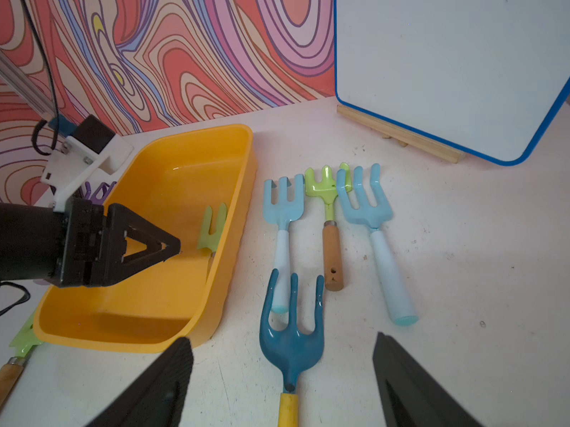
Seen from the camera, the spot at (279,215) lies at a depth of 0.35 m.
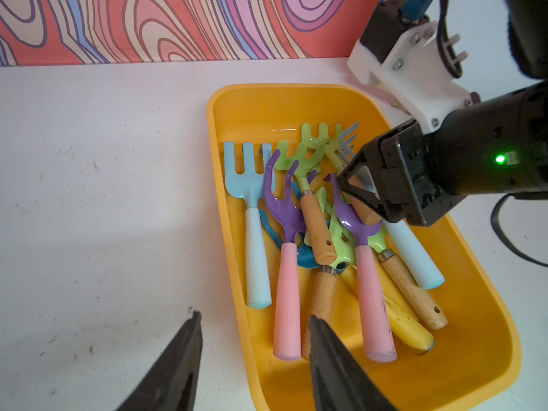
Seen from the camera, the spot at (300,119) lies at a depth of 0.36 m.
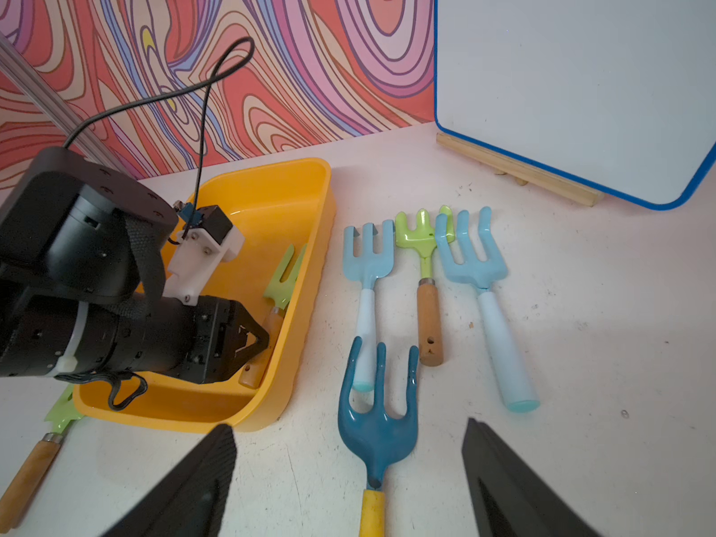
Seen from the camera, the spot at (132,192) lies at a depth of 0.19 m.
